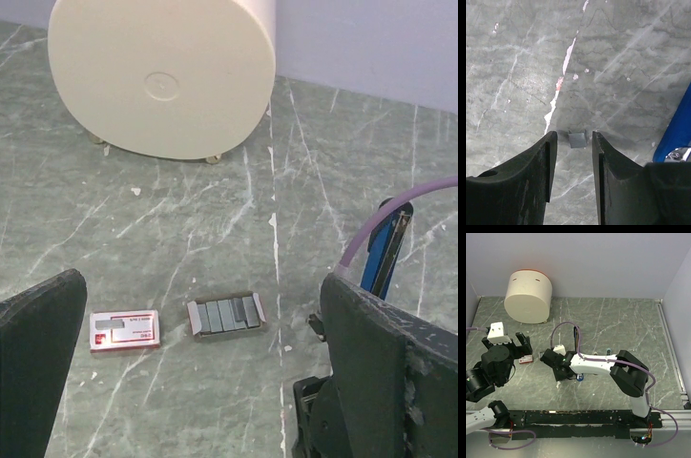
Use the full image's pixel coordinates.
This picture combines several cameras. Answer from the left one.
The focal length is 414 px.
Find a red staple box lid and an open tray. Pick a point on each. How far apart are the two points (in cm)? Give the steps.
Red staple box lid: pixel (124, 330), depth ≈ 41.2 cm
Open tray: pixel (227, 315), depth ≈ 45.3 cm
Gap across the image ≈ 10.4 cm
Depth gap = 45.3 - 41.2 = 4.1 cm
Distance = √(gap across the image² + depth gap²) = √(10.4² + 4.1²) = 11.2 cm
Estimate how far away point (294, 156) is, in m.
0.601
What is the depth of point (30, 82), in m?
0.563
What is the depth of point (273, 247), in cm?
51.7
